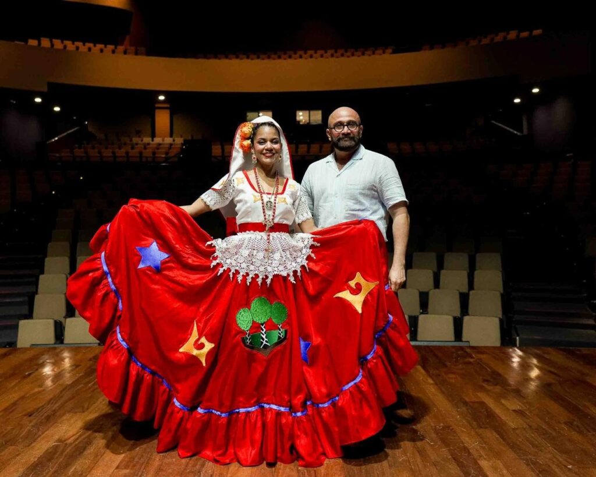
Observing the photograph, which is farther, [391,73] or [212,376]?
[391,73]

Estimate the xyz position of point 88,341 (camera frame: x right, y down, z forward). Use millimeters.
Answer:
(-1412, 693, 3213)

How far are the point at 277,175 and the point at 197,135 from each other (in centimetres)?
1021

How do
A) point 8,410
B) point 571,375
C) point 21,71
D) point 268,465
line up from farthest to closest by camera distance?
point 21,71 > point 571,375 > point 8,410 > point 268,465

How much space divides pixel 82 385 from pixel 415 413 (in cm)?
157

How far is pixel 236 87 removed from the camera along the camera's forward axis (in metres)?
8.96

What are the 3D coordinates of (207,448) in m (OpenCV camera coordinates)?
(-0.30, 0.70, 1.60)

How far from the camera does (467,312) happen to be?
3795 mm

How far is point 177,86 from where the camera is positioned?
891cm

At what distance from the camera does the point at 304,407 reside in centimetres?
161

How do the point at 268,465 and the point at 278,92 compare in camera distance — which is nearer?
the point at 268,465

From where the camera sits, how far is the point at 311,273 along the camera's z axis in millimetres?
1717

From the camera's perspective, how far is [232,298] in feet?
5.48

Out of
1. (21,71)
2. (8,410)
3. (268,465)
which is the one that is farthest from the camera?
(21,71)

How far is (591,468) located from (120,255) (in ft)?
5.59

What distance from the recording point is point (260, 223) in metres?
1.75

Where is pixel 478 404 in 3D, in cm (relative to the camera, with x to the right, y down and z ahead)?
(78, 72, 206)

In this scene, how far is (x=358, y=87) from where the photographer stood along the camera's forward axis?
8.75 meters

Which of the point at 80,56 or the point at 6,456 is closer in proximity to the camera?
the point at 6,456

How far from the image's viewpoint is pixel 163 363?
1.66m

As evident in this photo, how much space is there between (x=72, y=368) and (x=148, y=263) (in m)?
1.29

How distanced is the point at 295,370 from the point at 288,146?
2.80 feet

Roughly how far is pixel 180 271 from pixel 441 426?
1.15 metres
